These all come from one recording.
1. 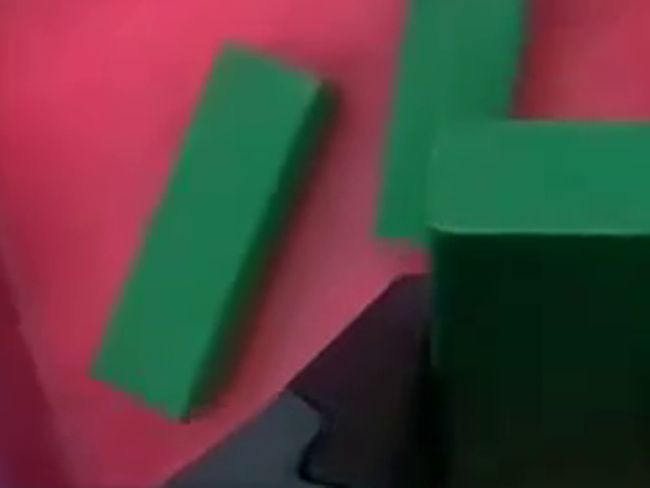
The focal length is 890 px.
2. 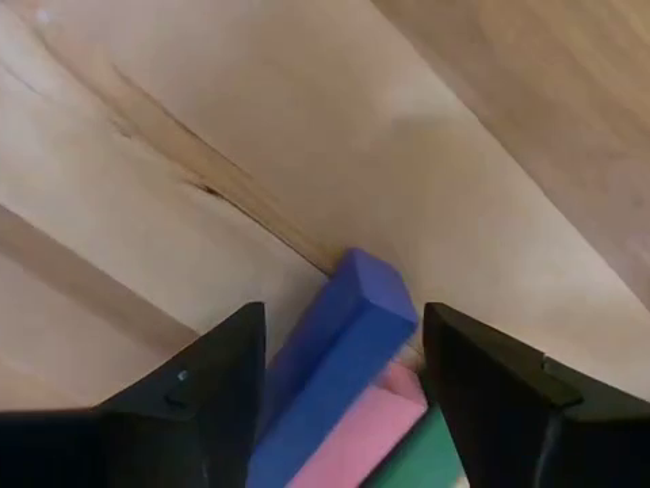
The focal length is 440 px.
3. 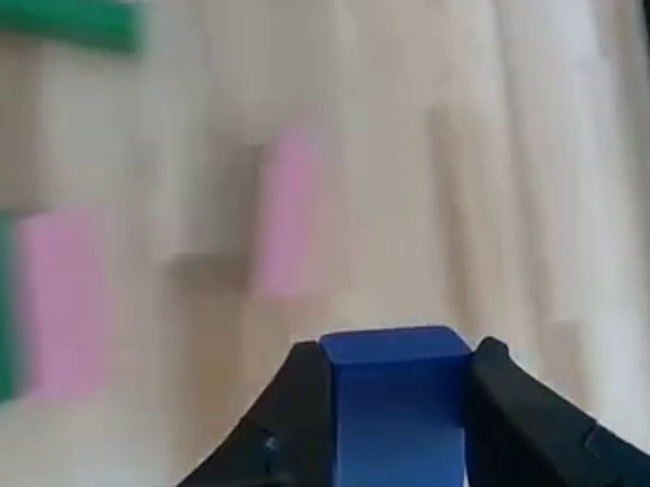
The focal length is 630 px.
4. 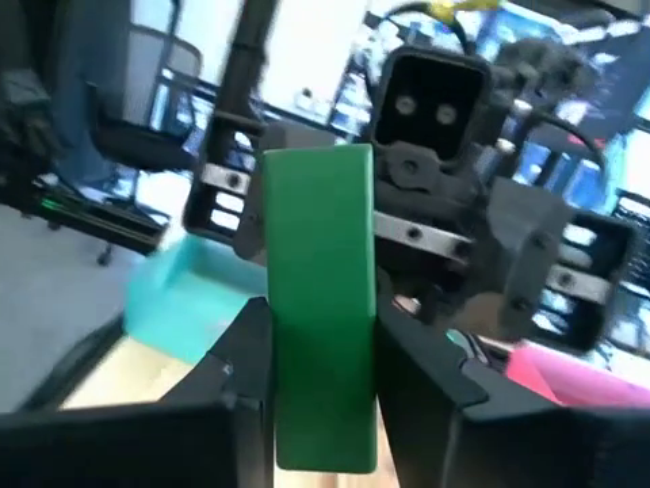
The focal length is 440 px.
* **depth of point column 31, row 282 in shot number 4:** 177.7 centimeters
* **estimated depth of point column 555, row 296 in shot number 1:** 7.2 centimeters
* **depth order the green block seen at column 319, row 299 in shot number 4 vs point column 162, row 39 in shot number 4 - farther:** point column 162, row 39 in shot number 4
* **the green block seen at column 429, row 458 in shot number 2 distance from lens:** 13.8 centimeters
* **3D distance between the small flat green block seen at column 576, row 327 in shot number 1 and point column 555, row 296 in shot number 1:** 0.4 centimeters
